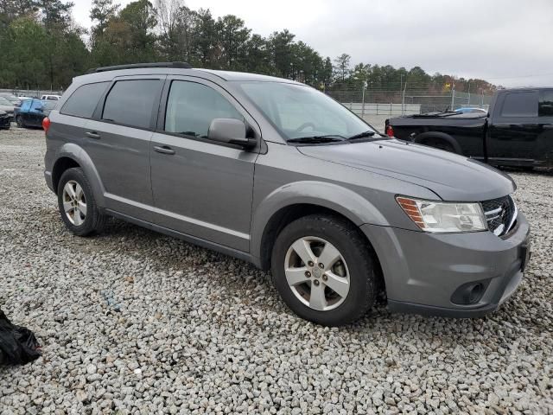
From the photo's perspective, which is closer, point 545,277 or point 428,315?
point 428,315

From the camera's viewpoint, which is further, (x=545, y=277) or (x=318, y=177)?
(x=545, y=277)

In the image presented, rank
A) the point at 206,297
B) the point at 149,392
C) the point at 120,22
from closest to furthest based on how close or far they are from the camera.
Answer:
the point at 149,392 < the point at 206,297 < the point at 120,22

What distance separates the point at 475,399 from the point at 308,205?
1495mm

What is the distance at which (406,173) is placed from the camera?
2824 millimetres

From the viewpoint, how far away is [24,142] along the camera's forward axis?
50.3ft

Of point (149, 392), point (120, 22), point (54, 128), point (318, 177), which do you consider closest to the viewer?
point (149, 392)

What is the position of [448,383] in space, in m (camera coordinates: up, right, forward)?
(-0.98, 0.96, 2.57)

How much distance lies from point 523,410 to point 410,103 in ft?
101

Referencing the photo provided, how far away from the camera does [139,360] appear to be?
2.72 m

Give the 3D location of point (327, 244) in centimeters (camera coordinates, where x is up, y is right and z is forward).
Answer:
(-24, 33, 295)

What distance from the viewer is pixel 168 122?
3.87m

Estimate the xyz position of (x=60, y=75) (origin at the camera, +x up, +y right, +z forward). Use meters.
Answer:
(12.85, -21.11, 44.78)

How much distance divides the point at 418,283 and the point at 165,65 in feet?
9.56

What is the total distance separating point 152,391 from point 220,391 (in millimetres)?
364

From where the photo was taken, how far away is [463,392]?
2.49 m

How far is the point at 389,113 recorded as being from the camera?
1246 inches

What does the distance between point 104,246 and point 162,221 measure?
3.45 ft

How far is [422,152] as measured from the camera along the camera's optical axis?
3395mm

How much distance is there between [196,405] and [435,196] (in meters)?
1.73

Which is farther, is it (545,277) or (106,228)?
(106,228)

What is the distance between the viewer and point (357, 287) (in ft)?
9.38

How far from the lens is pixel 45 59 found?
143ft
